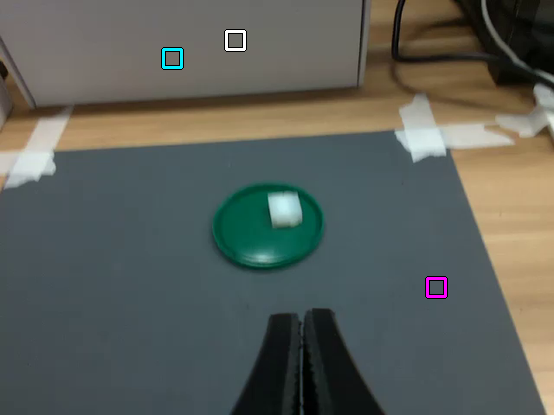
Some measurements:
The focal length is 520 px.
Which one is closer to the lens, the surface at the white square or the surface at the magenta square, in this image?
surface at the magenta square
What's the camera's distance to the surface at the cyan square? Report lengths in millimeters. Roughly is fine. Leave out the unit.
509
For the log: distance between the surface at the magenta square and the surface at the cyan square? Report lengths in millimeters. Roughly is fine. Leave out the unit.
323
